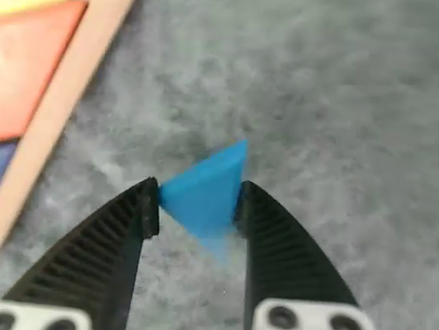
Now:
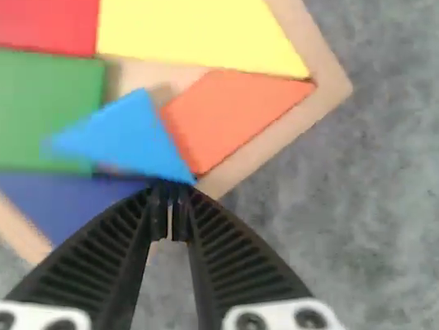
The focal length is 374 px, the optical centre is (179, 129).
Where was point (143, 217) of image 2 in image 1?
on the gripper
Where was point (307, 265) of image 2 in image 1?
[133, 166]
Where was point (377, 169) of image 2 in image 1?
[162, 43]
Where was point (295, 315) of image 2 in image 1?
on the gripper
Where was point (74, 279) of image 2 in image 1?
on the gripper
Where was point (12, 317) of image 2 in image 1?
on the gripper
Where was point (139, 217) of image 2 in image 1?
on the gripper
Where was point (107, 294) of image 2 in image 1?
on the gripper
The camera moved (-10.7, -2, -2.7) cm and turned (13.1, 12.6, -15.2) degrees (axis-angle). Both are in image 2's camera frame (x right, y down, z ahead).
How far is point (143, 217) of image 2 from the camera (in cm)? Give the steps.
Same point in image 1: it moves with the camera, so can't triangulate
Depth by eye ≈ 10.8 cm
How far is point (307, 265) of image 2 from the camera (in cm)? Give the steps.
Same point in image 1: (133, 166)
Lens distortion: small
Without the rotation = (133, 166) rotated by (-13.1, -12.6, 15.2) degrees = (21, 233)
Parallax in x = 21 − 307 = -286 px
Pixels from centre = 21 − 179 = -158 px
Depth = (focal length × move right − pixels from centre × move ahead) / parallax = (374 × (-10.7) − (-158) × (-2.7)) / (-286) = (-4001.8 − 426.6) / (-286) = -4428.4 / (-286) = 15.5 cm
